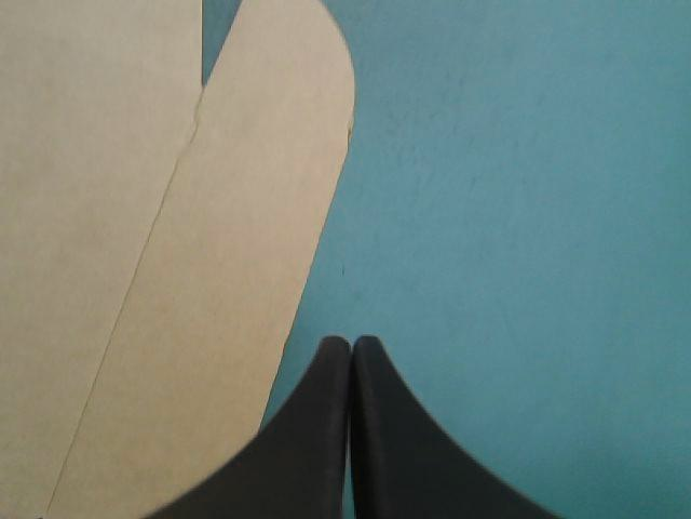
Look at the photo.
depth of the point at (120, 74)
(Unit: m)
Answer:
0.333 meters.
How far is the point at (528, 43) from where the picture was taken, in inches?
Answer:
15.5 inches.
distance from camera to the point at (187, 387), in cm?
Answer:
31.8 centimeters.
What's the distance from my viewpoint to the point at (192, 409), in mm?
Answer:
317 millimeters.
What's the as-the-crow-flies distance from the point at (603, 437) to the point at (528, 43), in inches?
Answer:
11.1 inches.
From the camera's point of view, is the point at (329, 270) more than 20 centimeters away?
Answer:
Yes.
